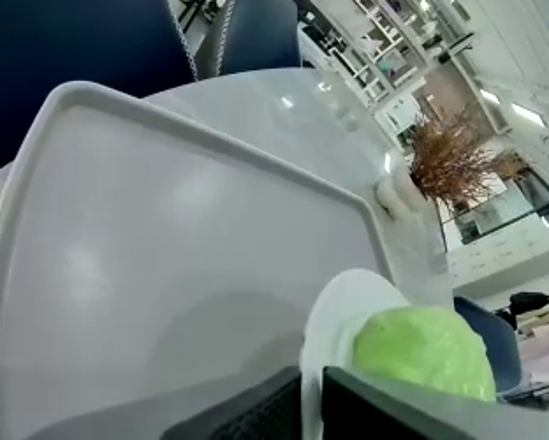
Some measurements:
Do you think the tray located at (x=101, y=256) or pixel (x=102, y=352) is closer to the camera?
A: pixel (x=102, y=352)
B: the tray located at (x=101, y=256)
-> A
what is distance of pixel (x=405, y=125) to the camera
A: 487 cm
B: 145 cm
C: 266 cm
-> A
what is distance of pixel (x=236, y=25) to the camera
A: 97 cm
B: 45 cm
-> B
